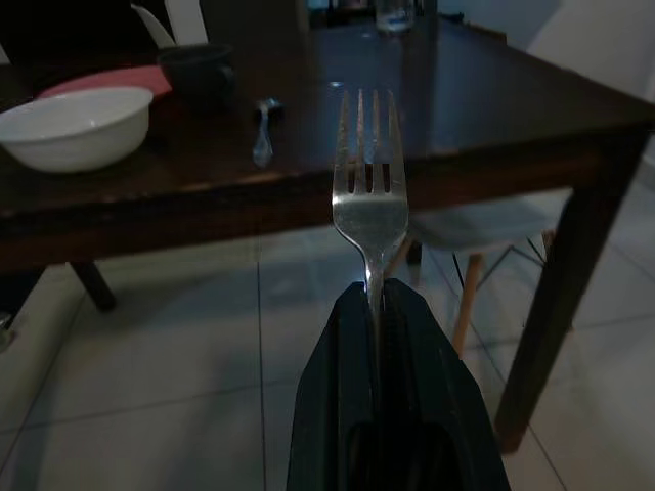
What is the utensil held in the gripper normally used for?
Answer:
It is a fork, normally used for picking up and eating food.
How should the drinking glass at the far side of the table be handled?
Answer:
Grip it gently around its sides and keep it upright, since it could break or spill.
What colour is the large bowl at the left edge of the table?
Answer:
The large bowl is white.
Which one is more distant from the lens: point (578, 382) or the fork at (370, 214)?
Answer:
Point (578, 382).
